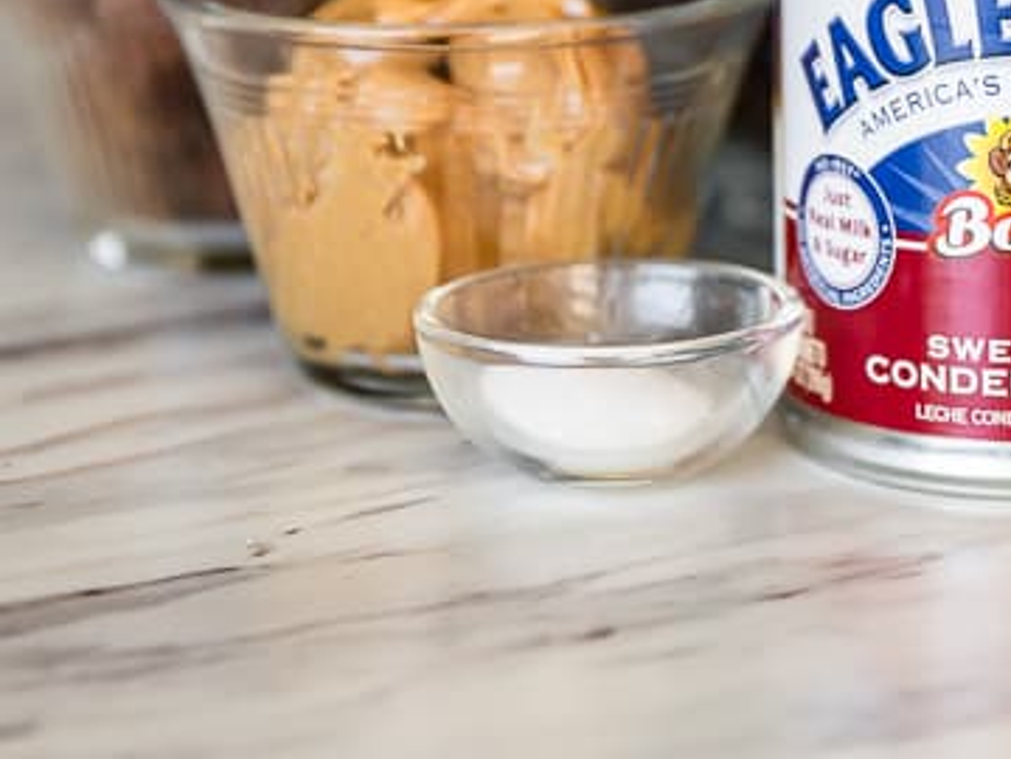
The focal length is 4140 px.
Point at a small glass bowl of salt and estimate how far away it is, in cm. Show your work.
Position in the image: (610, 361)
Endpoints: (425, 366), (796, 355)
Size in pixels = sqrt((796 - 425)^2 + (366 - 355)^2) = 371 px
True size ≈ 5.2 cm
Depth = focal length * true size / size in pixels = 4140 * 5.2 / 371 = 58.0 cm
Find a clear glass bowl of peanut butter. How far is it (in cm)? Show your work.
Position in the image: (459, 108)
Endpoints: (228, 164), (756, 35)
Size in pixels = sqrt((756 - 228)^2 + (164 - 35)^2) = 544 px
True size ≈ 8.1 cm
Depth = focal length * true size / size in pixels = 4140 * 8.1 / 544 = 61.6 cm
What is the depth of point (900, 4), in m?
0.563
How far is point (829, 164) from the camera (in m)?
0.575
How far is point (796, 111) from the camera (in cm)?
58.0
